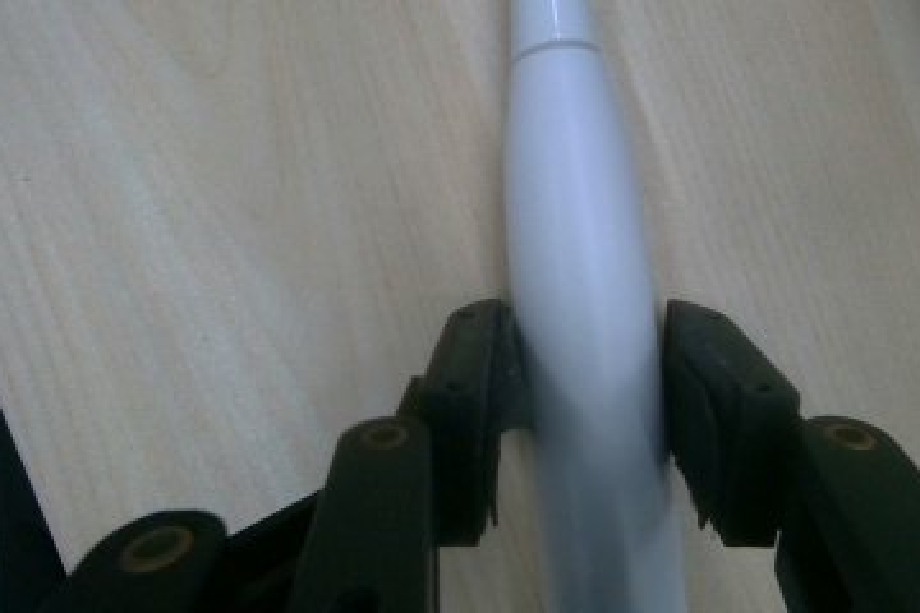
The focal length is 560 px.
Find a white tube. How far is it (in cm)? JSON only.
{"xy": [578, 251], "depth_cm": 8.4}
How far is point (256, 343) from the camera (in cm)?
11.1
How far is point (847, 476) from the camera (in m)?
0.061
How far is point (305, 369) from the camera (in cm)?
11.1
